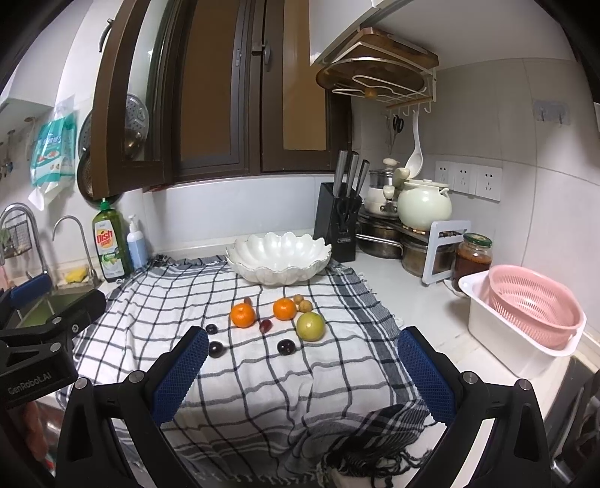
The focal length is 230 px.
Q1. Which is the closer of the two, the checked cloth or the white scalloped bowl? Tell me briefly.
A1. Looks like the checked cloth.

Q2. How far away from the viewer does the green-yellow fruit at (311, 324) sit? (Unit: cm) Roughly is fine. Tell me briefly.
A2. Depth: 37 cm.

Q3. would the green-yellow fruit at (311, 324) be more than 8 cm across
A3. No

